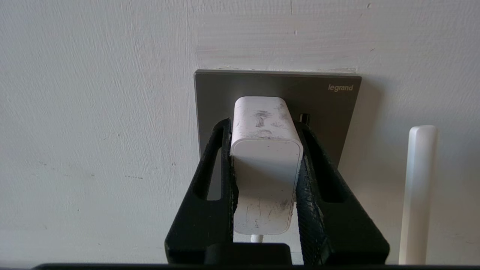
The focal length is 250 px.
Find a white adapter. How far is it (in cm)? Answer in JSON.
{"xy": [266, 150], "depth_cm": 9.6}
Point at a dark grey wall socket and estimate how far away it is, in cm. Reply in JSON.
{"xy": [323, 99], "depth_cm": 13.4}
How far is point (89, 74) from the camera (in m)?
0.134
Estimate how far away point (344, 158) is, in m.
0.161
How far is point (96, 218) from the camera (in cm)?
19.6
